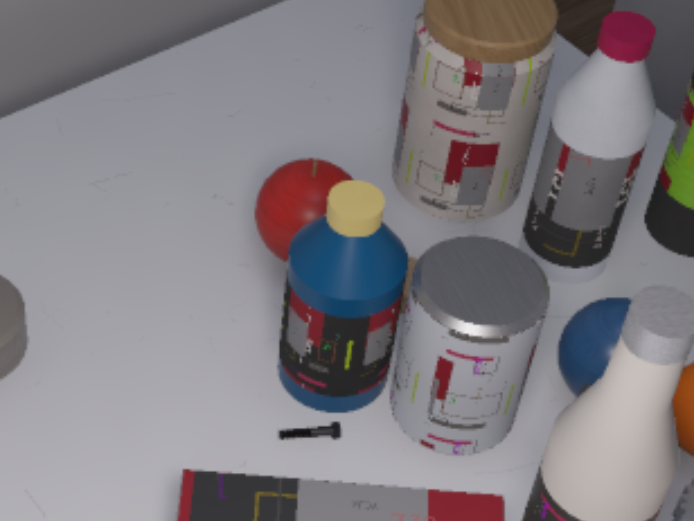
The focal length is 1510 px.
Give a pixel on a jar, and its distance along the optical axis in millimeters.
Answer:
[474, 93], 916 millimeters

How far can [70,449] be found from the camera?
840mm

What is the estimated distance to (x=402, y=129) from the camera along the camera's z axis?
0.980 meters

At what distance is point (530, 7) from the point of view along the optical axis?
923 millimetres

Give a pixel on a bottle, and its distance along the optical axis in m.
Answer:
(602,481), 0.680 m

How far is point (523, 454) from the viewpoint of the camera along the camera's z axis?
0.870 meters
